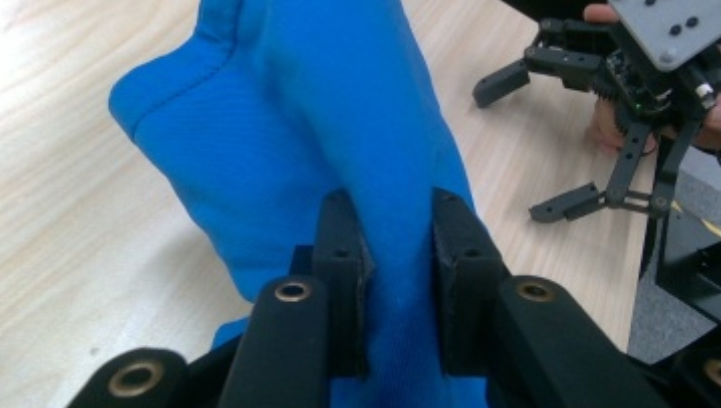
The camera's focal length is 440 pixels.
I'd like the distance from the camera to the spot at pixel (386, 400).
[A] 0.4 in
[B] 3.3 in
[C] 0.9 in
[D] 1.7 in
B
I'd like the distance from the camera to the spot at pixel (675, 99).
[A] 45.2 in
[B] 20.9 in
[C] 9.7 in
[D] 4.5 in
C
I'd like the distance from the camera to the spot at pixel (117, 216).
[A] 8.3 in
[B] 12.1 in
A
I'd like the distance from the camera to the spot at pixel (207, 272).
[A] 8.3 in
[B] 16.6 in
A
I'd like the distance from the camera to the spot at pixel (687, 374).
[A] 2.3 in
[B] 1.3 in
A
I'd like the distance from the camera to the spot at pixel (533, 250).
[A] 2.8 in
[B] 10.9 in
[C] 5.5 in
B
